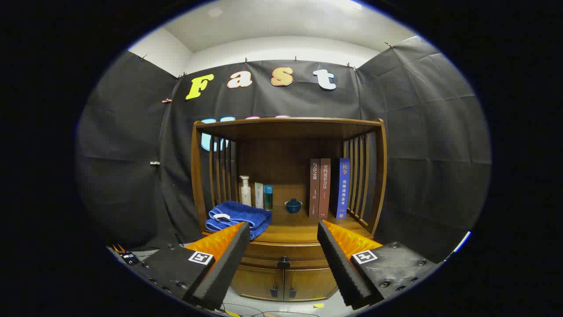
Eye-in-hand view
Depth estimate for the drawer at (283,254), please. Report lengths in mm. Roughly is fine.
332 millimeters
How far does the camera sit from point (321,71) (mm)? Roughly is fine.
1166 millimeters
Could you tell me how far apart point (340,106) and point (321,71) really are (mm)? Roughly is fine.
535 millimeters
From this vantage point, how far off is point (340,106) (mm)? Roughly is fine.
1109 millimeters
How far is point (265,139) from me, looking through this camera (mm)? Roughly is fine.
678 millimeters
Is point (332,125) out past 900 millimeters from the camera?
No
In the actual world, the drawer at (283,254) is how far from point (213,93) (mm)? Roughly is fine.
1449 millimeters
